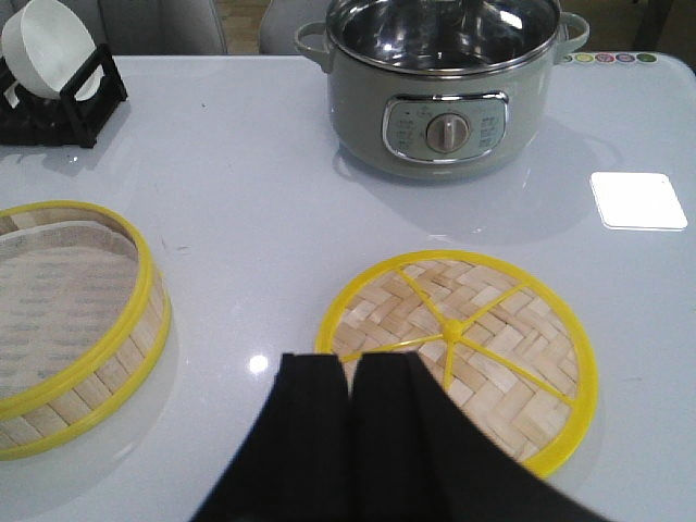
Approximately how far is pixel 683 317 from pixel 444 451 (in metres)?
0.479

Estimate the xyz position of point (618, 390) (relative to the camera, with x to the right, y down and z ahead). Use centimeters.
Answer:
(21.5, 11.2, 42.4)

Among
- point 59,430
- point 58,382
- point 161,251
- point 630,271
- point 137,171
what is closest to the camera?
point 58,382

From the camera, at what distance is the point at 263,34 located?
2.915 feet

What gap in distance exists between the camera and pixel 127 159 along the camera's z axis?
0.661 m

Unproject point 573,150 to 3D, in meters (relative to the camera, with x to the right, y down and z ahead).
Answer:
(0.268, -0.115, 0.631)

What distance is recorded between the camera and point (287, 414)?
9.1cm

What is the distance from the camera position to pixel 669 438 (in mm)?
397

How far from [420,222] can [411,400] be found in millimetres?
474

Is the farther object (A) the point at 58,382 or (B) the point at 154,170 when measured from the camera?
(B) the point at 154,170

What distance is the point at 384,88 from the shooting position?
51.4 cm

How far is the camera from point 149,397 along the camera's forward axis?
0.438 meters

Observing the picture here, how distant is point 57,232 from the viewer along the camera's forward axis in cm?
51.0

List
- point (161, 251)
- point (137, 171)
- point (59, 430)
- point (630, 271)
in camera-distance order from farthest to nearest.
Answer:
point (137, 171), point (161, 251), point (630, 271), point (59, 430)

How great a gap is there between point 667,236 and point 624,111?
220 millimetres

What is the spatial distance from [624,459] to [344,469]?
0.388 metres

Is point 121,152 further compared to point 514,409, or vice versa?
point 121,152

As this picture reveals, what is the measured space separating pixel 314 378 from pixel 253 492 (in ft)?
0.105

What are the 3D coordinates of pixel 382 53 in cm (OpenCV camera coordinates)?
(4.4, -22.7, 62.6)

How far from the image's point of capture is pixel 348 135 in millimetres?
592

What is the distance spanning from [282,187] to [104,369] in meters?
0.285

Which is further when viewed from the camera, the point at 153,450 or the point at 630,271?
the point at 630,271

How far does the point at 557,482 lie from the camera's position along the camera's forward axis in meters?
0.381
